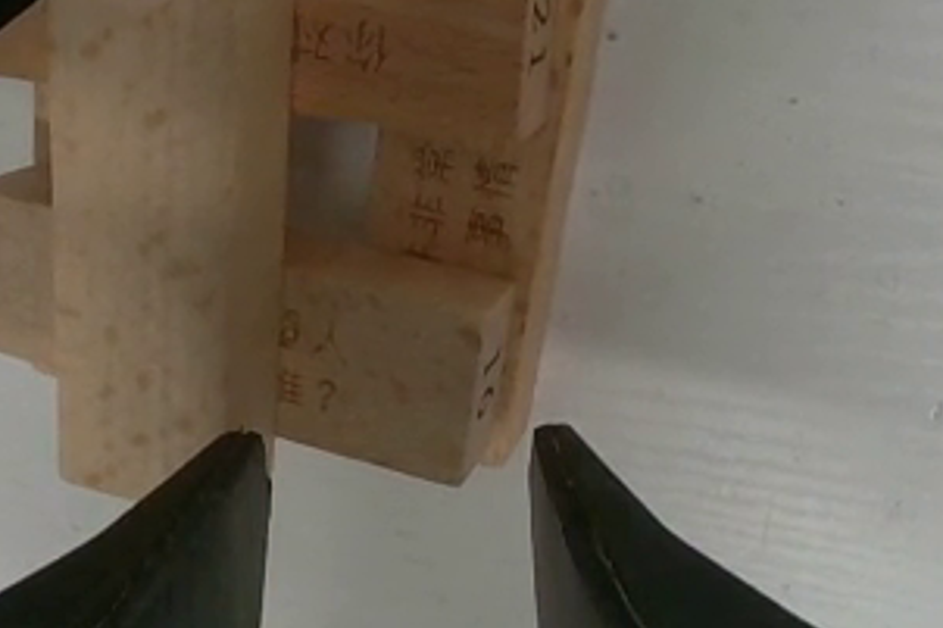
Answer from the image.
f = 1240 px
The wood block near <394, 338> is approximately 2.8 centimetres in width.
